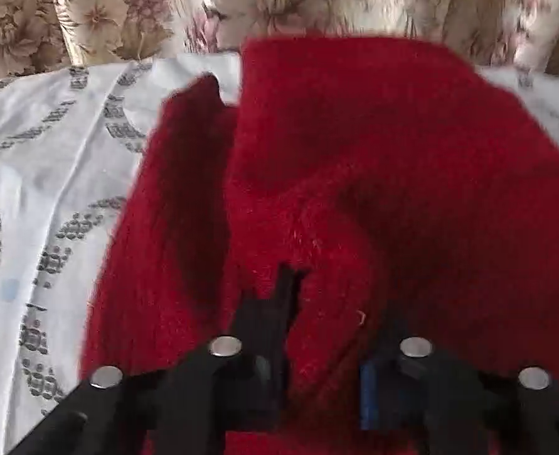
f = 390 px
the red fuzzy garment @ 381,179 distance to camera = 13.9 centimeters.
